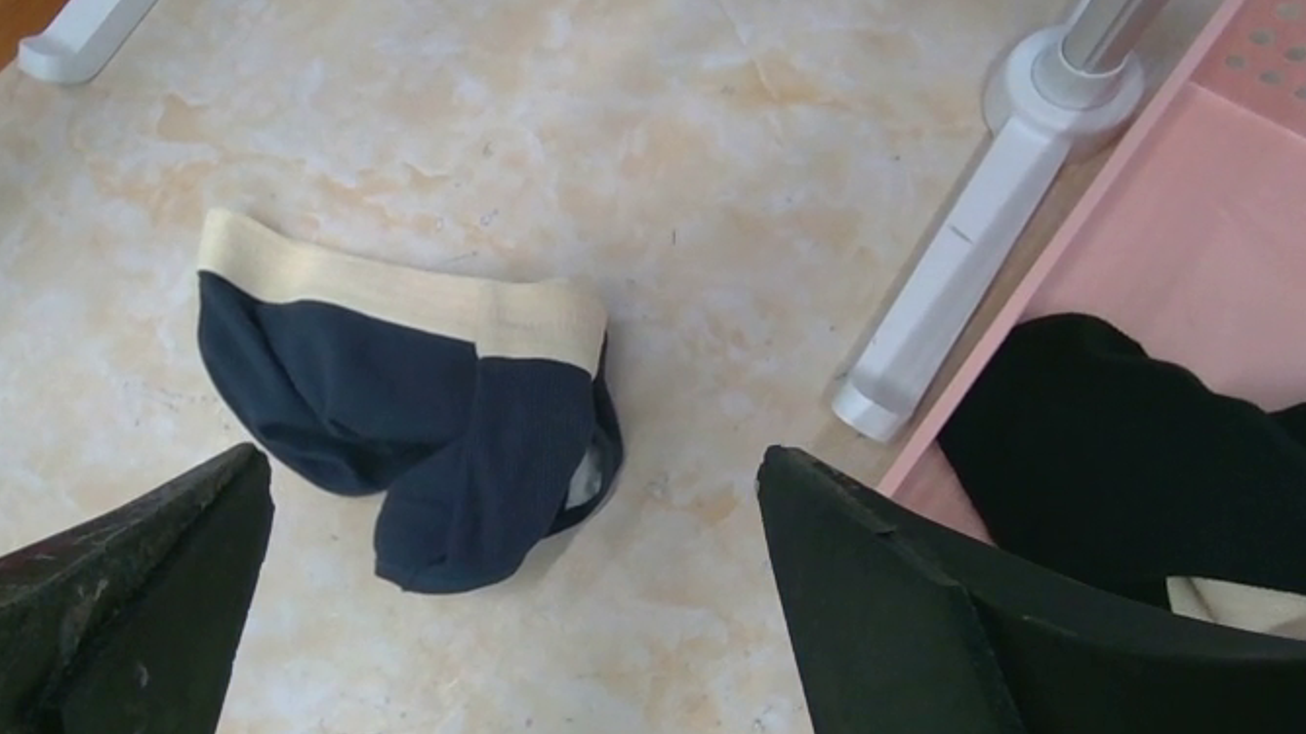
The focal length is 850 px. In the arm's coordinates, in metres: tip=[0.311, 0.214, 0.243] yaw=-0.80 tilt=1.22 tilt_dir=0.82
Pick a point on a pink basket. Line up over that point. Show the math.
Pink basket: at (1207, 250)
Going straight down, the gripper lands at: (598, 574)
Gap right in the picture ≈ 0.269 m
Gap up in the picture ≈ 0.131 m
Picture right, in the arm's axes = (cos(yaw), sin(yaw)) = (cos(-0.80), sin(-0.80)) = (0.697, -0.717)
Picture up, in the arm's axes = (-sin(yaw), cos(yaw)) = (0.717, 0.697)
Move = gap right × picture right + gap up × picture up = 0.269 × (0.697, -0.717) + 0.131 × (0.717, 0.697) = (0.281, -0.102) m
Goal = tip + move = (0.311, 0.214) + (0.281, -0.102) = (0.592, 0.112) m
Length of the move = √(0.281² + (-0.102)²) = 0.299 m
Lined up to begin with (within 0.02 m)? 0.299 ≥ 0.02, so no
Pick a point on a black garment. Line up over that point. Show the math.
Black garment: at (1137, 477)
Going straight down, the gripper lands at: (598, 574)
Gap right in the picture ≈ 0.188 m
Gap up in the picture ≈ 0.023 m
Picture right, in the arm's axes = (cos(yaw), sin(yaw)) = (cos(-0.80), sin(-0.80)) = (0.697, -0.717)
Picture up, in the arm's axes = (-sin(yaw), cos(yaw)) = (0.717, 0.697)
Move = gap right × picture right + gap up × picture up = 0.188 × (0.697, -0.717) + 0.023 × (0.717, 0.697) = (0.148, -0.119) m
Goal = tip + move = (0.311, 0.214) + (0.148, -0.119) = (0.459, 0.095) m
Length of the move = √(0.148² + (-0.119)²) = 0.190 m
Lined up to begin with (within 0.02 m)? 0.190 ≥ 0.02, so no
